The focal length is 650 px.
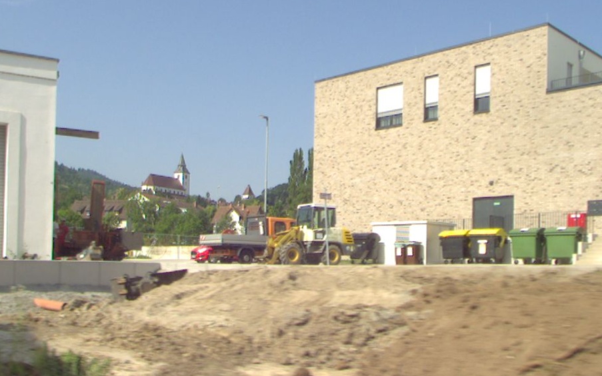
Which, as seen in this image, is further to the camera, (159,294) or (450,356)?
(159,294)

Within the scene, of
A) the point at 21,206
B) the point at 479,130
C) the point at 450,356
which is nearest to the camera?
the point at 450,356

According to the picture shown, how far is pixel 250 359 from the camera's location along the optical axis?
7448 mm

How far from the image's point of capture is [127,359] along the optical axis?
7.20m

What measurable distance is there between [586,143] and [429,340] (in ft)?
88.4

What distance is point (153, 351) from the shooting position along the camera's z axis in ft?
25.0

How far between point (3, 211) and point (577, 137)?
24917 mm

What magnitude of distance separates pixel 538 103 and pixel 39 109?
23.4m

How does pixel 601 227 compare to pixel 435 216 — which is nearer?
pixel 601 227

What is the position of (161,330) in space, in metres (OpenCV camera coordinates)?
(-1.75, 1.72, 8.04)

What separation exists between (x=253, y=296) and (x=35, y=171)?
12135 mm

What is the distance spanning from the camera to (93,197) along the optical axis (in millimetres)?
27045

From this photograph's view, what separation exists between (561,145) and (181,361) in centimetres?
2821

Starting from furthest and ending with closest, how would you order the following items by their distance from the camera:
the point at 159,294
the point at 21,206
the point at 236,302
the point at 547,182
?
the point at 547,182, the point at 21,206, the point at 159,294, the point at 236,302

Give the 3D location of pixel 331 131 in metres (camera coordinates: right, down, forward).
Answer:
(1.89, -3.36, 41.78)

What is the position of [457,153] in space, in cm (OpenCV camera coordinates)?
(823, -173, 3553)

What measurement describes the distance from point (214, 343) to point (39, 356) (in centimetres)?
202

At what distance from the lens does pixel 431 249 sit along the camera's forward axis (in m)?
30.0

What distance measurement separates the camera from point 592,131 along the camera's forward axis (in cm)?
3078

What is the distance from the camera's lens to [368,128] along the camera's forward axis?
131 feet

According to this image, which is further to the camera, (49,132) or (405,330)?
(49,132)

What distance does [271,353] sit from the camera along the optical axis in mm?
7664

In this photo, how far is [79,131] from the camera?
75.8 ft
